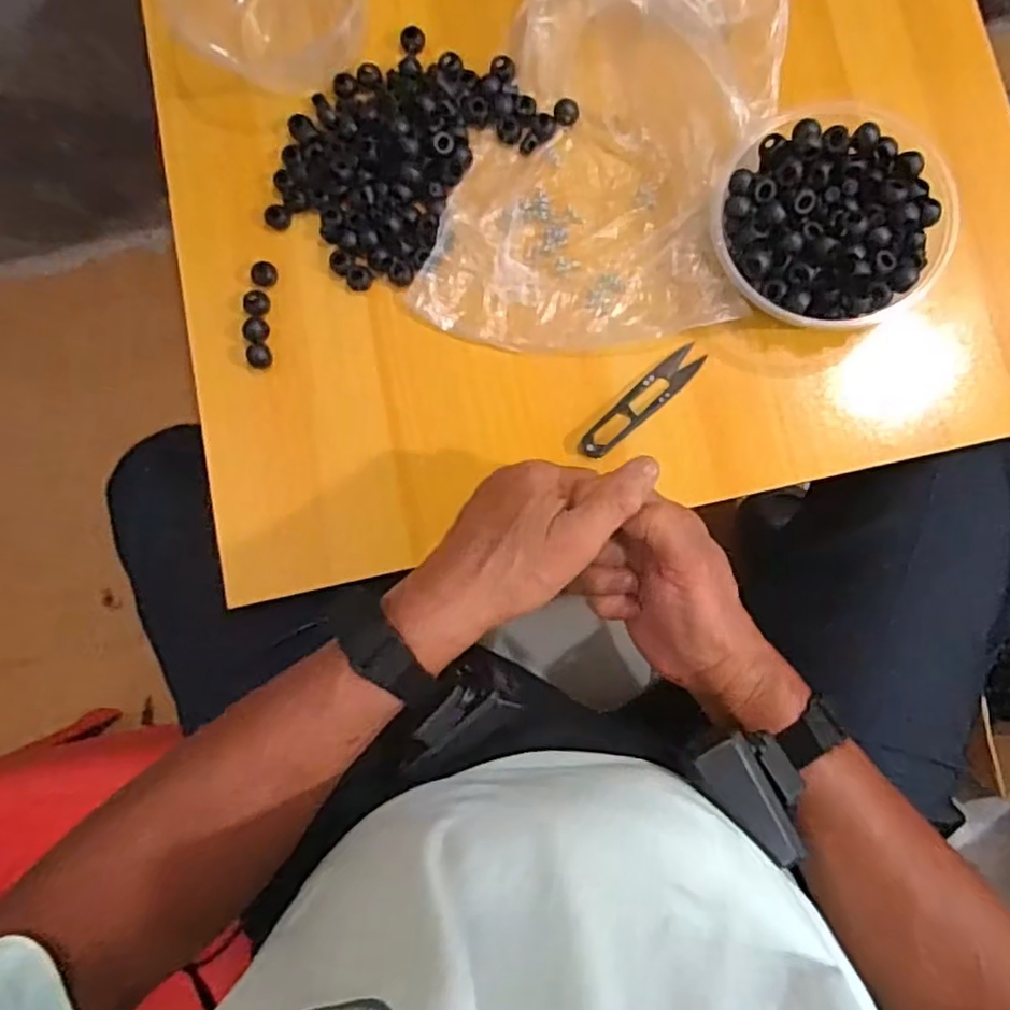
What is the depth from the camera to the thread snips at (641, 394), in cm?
48.4
